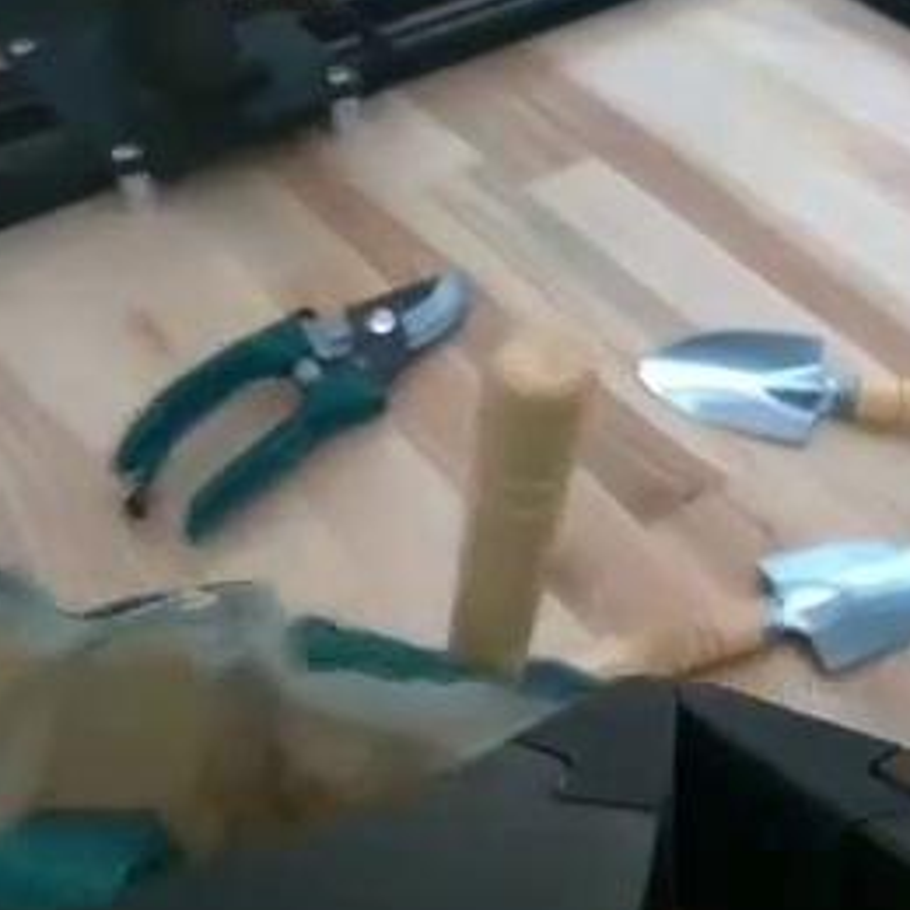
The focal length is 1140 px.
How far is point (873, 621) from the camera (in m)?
0.370
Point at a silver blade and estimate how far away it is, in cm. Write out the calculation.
Position in the image: (750, 383)
Opposite edges: (646, 359), (835, 397)
Size in the image = √((835 - 646)² + (397 - 359)²) = 193 px
Physical size ≈ 7.4 cm
Distance from the camera = focal length × physical size / size in the image = 1140 × 7.4 / 193 = 43.7 cm
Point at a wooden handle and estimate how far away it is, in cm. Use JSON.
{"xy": [904, 404], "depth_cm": 42.0}
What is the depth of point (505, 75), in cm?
57.4
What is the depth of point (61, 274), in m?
0.463
